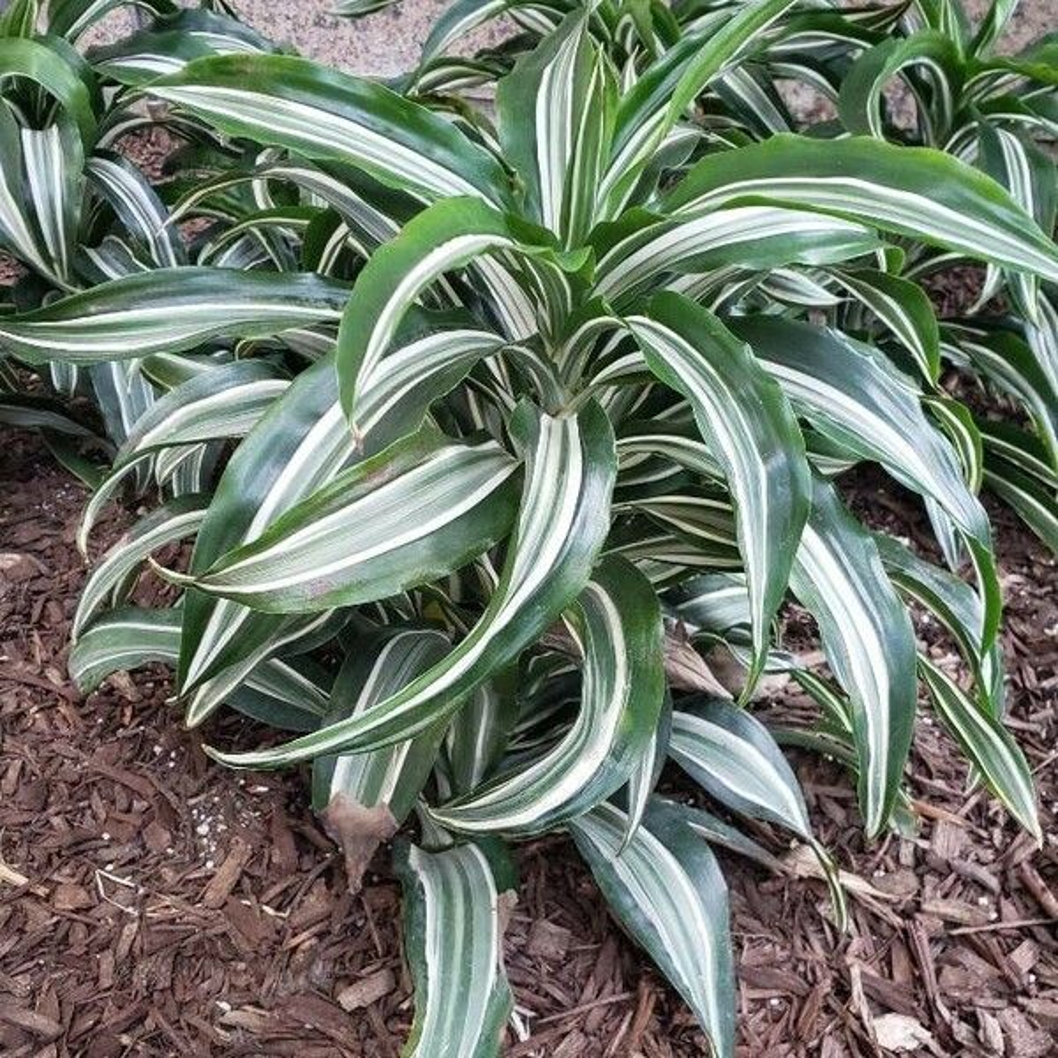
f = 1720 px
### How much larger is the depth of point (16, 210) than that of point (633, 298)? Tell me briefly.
Roughly 332 millimeters.

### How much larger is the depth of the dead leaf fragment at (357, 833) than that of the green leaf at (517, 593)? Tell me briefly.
Roughly 190 millimeters.

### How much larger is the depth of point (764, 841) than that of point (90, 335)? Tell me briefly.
Roughly 213 millimeters.

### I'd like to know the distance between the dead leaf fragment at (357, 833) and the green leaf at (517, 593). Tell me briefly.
approx 253 millimeters

